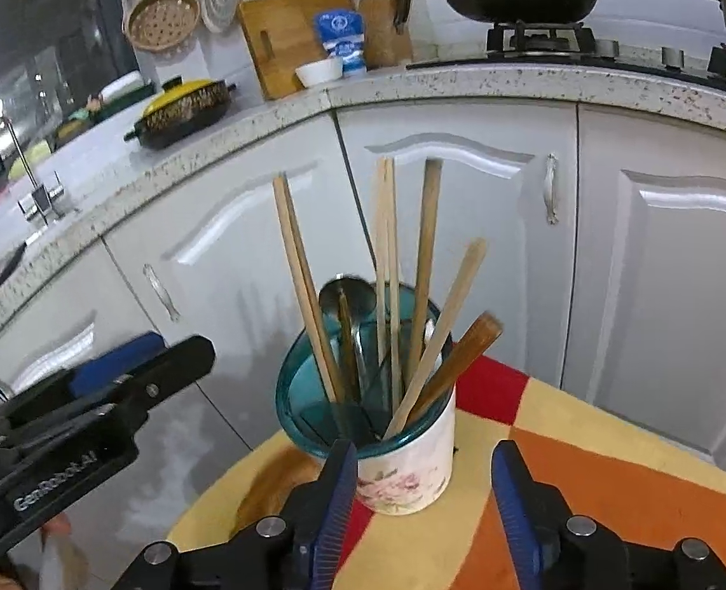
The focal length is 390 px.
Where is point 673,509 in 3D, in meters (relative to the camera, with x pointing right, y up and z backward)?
(0.235, -0.158, -0.194)

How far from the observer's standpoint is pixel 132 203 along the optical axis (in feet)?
1.549

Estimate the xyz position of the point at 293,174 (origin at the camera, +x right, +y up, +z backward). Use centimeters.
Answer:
(-13.0, 22.0, -68.4)

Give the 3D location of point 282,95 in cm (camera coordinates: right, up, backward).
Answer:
(-20.3, 48.1, -83.9)

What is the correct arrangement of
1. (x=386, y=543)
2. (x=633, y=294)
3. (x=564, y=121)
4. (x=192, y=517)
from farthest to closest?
(x=633, y=294)
(x=564, y=121)
(x=192, y=517)
(x=386, y=543)

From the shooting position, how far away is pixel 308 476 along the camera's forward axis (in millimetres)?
329

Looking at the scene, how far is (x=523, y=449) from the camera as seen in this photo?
289 millimetres

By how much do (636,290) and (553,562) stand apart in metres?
0.555

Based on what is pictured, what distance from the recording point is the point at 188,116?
2.538ft

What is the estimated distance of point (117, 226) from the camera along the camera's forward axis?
1.572 feet

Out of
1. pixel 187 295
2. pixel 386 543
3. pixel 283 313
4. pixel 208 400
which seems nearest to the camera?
pixel 386 543

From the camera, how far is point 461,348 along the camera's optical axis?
15.2 centimetres

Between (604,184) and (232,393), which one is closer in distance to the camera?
(604,184)

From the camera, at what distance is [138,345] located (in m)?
0.190

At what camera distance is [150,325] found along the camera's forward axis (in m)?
0.557

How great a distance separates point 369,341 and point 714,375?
566 mm

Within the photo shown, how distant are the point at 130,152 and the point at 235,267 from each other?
608 mm

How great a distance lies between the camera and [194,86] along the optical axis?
77.2 centimetres

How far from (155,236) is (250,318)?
0.783 feet

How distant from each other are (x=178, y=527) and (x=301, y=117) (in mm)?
627

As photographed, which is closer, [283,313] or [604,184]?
[604,184]

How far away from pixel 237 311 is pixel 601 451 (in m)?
0.598
